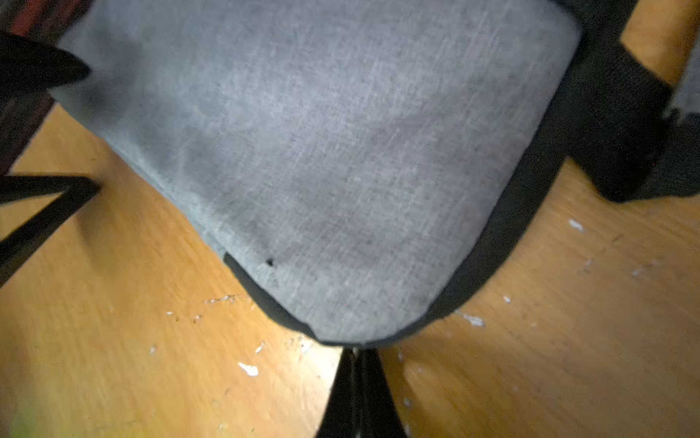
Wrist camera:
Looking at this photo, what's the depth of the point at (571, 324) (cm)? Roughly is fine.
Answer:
8
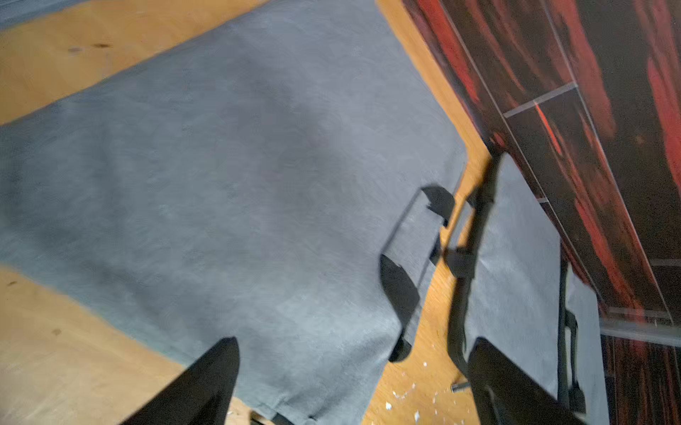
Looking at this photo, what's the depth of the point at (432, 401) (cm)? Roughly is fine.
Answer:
31
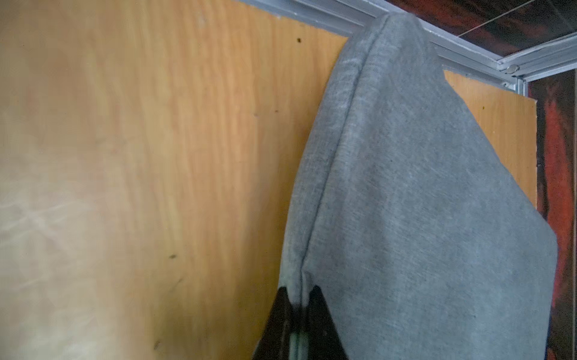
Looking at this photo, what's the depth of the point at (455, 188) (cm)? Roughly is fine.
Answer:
13
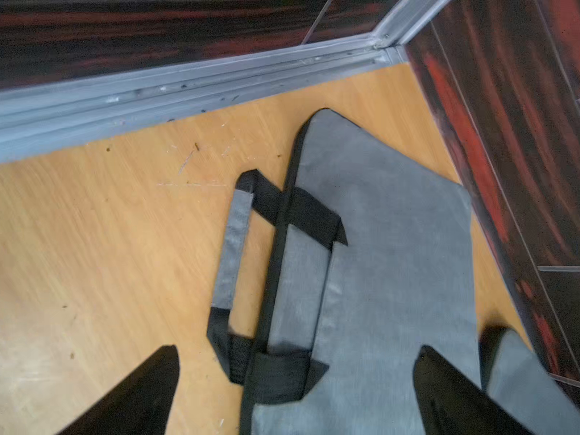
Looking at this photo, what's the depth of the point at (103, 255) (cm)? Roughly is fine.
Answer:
19
